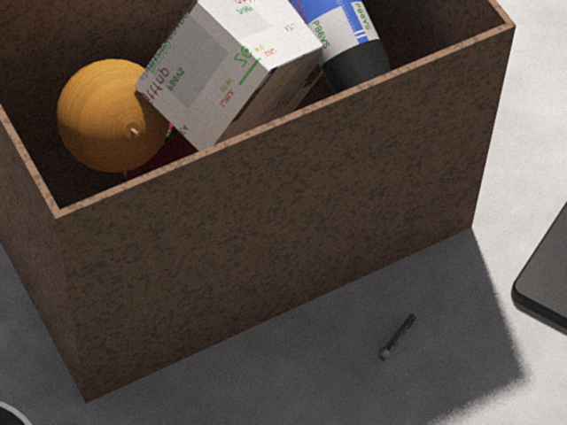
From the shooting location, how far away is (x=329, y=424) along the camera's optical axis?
1071 millimetres

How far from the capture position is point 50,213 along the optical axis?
0.90 meters

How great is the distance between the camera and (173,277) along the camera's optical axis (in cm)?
100.5

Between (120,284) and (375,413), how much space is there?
205mm

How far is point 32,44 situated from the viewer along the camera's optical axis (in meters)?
1.08

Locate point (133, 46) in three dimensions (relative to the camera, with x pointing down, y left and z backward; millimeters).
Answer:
(-116, 104, -1138)

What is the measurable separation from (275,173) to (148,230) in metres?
0.08

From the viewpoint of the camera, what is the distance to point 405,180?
105.8 centimetres

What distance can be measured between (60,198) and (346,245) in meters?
0.22

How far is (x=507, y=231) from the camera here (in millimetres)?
1159

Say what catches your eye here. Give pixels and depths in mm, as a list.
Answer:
- bottle (344,42): 1044 mm
- box (231,68): 1002 mm

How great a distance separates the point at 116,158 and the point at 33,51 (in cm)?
10.1

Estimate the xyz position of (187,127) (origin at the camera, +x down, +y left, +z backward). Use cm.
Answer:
(-5.4, 6.1, -103.0)

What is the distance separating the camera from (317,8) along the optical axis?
1048 millimetres

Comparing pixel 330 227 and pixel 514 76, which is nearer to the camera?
pixel 330 227

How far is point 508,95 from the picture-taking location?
122.8 centimetres

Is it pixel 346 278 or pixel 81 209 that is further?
pixel 346 278

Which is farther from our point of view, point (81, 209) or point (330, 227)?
point (330, 227)
